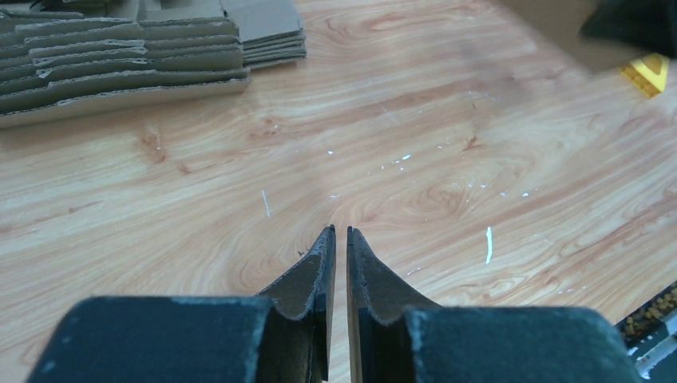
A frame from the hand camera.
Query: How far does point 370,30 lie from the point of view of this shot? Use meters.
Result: 0.358 m
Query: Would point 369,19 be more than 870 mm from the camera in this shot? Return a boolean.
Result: False
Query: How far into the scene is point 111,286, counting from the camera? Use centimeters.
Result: 22.5 cm
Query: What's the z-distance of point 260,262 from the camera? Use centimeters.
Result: 25.3 cm
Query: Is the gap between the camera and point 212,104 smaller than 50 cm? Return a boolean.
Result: True
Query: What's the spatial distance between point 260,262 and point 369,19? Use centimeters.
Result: 27.3 cm
